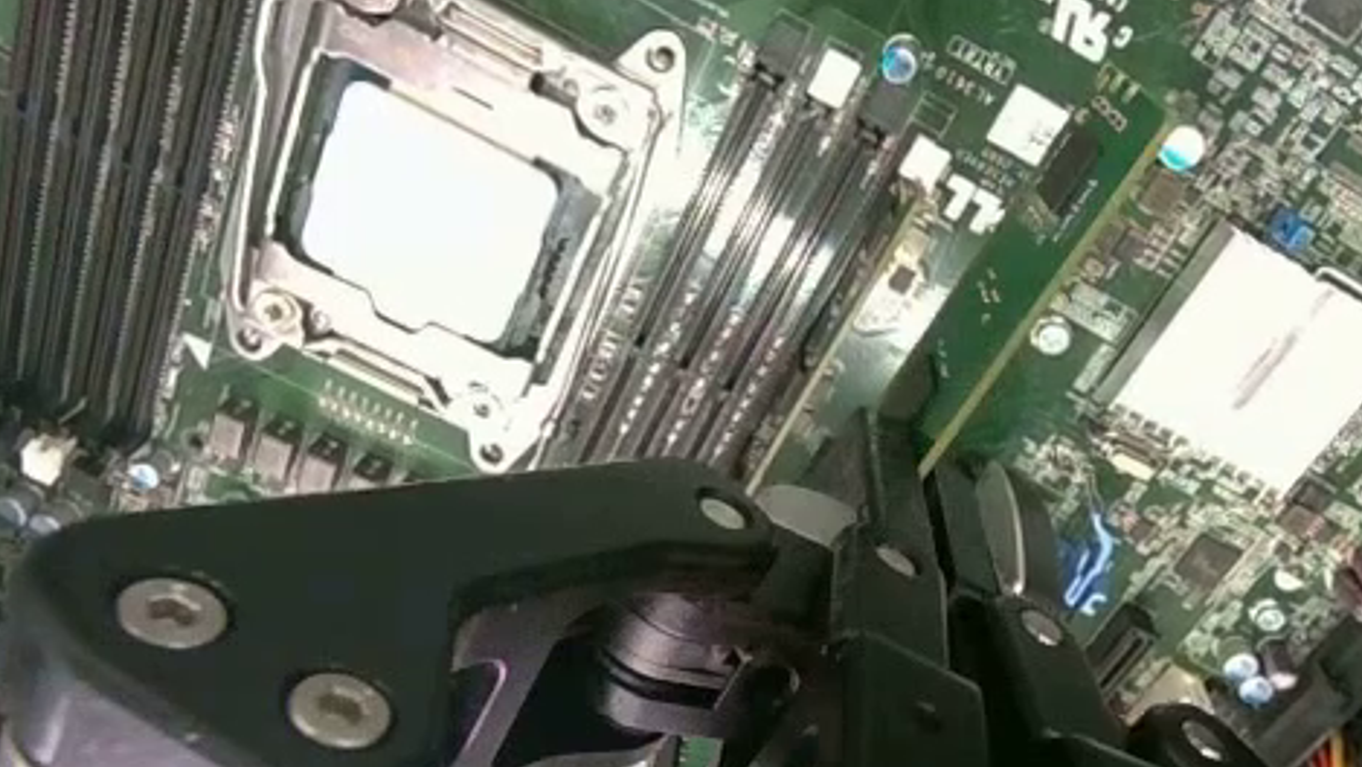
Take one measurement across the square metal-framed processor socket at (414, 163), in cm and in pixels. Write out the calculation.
Physical size ≈ 7.6 cm
Opposite edges: (258, 89), (628, 264)
Size in the image = √((628 − 258)² + (264 − 89)²) = 409 px
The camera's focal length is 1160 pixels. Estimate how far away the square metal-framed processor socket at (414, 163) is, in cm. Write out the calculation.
Depth = focal length × physical size / size in the image = 1160 × 7.6 / 409 = 21.6 cm
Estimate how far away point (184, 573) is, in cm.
7.7
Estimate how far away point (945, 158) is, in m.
0.199
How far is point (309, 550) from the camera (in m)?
0.084
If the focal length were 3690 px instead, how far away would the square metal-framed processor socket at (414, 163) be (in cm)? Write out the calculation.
Depth = focal length × physical size / size in the image = 3690 × 7.6 / 409 = 68.6 cm
